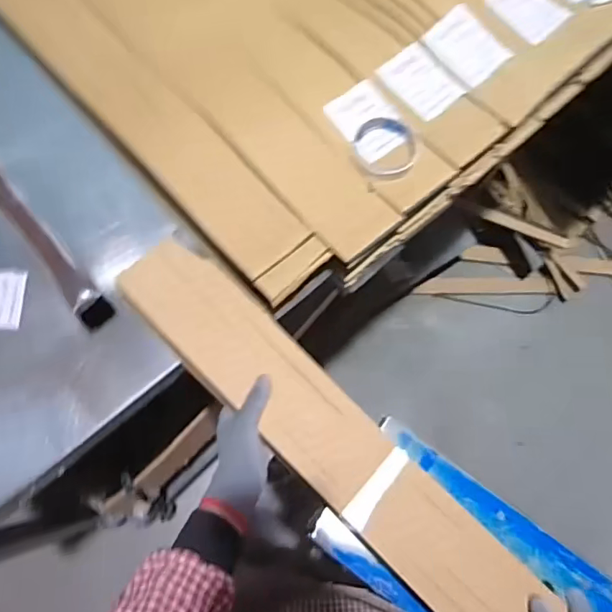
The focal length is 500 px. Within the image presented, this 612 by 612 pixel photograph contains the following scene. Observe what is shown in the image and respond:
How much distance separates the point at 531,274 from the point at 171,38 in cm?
128.5

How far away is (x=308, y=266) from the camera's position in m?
0.618

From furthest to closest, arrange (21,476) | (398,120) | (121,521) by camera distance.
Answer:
(121,521)
(398,120)
(21,476)

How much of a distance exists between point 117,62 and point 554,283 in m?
1.389

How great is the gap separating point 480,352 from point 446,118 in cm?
109.1

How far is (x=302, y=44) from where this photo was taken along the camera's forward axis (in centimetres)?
70.8

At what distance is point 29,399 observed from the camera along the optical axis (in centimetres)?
59.6

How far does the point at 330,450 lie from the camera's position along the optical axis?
558 mm

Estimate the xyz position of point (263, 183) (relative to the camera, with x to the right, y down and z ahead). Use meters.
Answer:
(-0.057, -0.157, 0.653)

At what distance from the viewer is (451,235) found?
1.489 m

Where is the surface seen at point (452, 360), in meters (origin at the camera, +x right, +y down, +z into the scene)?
(0.460, 0.174, 1.634)

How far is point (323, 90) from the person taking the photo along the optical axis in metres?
0.702

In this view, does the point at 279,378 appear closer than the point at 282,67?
Yes

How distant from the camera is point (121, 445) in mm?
1165

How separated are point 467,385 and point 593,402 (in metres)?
0.410

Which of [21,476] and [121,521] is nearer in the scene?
[21,476]

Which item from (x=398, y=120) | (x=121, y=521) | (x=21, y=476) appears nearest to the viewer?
(x=21, y=476)

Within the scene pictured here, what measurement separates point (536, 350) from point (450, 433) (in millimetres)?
377

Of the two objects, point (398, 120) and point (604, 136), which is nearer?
point (398, 120)

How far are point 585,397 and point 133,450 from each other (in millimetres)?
1400

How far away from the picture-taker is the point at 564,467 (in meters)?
1.655

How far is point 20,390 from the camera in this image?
59.7cm

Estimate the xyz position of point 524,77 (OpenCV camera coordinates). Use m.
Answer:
(0.299, -0.314, 0.735)
